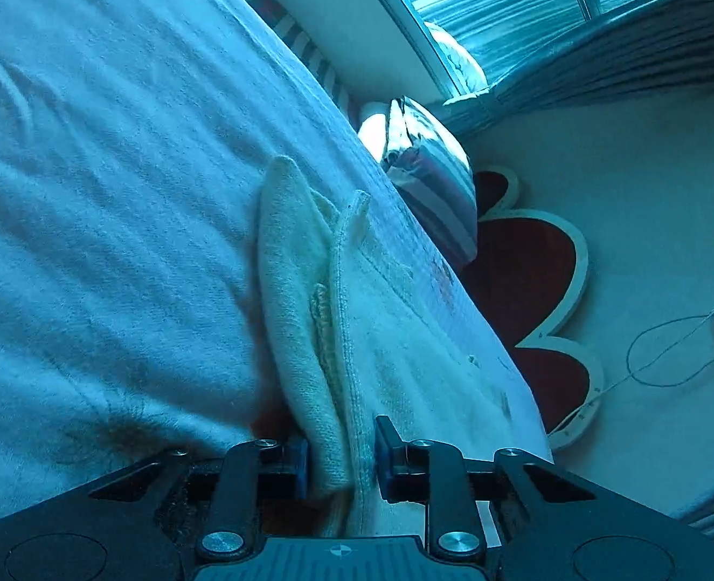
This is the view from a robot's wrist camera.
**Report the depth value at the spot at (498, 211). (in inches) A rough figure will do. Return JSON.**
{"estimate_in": 70}

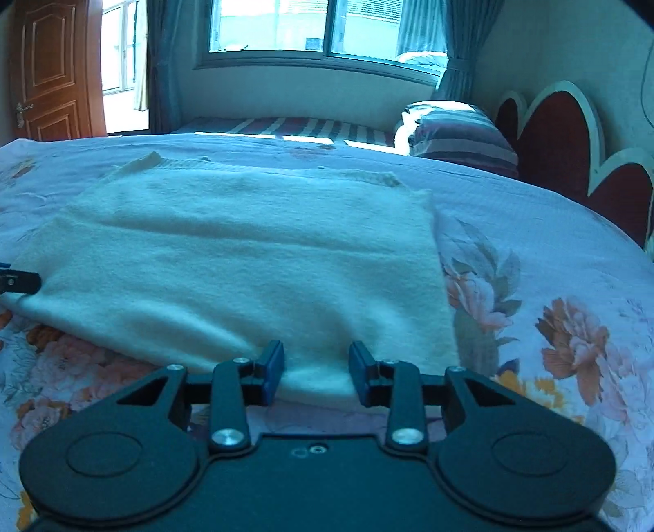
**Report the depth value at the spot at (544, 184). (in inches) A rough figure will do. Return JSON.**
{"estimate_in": 41}

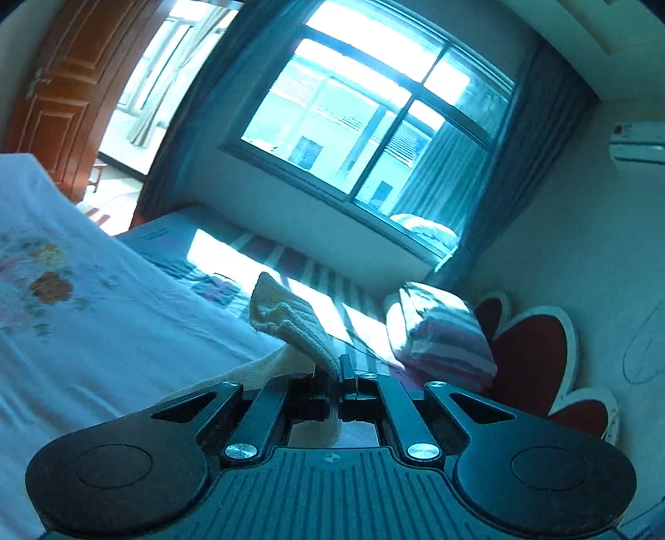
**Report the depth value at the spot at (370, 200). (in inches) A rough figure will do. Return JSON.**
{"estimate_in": 78}

